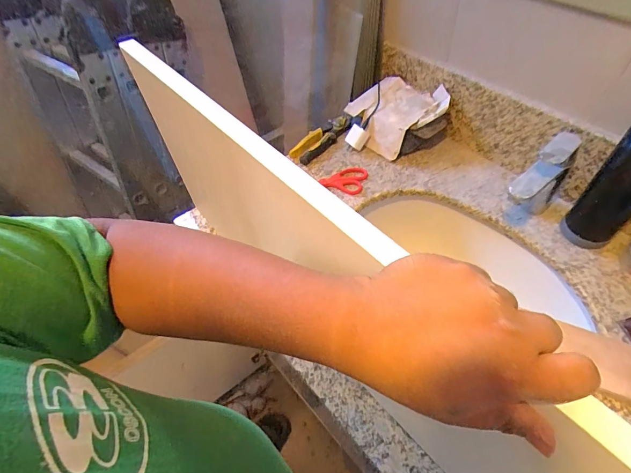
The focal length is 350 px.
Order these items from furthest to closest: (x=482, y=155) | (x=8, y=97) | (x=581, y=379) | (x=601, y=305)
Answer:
(x=8, y=97)
(x=482, y=155)
(x=601, y=305)
(x=581, y=379)

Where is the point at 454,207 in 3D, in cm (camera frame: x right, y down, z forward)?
(28.5, -5.9, 69.5)

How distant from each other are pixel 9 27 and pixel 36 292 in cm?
106.2

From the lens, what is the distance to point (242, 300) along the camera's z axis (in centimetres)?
24.0

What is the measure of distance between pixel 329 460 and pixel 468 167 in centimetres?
103.1

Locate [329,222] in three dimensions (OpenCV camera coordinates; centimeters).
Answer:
(1.2, -1.1, 27.4)

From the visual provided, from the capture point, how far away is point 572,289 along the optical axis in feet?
1.82

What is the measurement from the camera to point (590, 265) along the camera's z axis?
56.7 centimetres

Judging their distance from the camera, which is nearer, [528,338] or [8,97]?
[528,338]

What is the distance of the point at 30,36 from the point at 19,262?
1003 millimetres

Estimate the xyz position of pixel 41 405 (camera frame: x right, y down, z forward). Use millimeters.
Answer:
(-139, 87, 194)

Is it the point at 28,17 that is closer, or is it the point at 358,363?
the point at 358,363

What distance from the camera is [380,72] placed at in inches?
34.16

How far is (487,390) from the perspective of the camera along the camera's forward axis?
0.582 feet

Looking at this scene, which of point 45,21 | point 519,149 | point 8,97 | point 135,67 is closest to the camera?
point 135,67

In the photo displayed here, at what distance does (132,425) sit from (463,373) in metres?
0.21

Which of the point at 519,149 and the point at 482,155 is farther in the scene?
the point at 482,155

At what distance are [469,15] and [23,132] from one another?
131.3 cm

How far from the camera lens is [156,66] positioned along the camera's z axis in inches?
17.10

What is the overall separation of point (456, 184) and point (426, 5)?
1.715 feet

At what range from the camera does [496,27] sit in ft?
2.31

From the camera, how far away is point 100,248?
286 millimetres

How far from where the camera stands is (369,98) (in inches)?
31.27
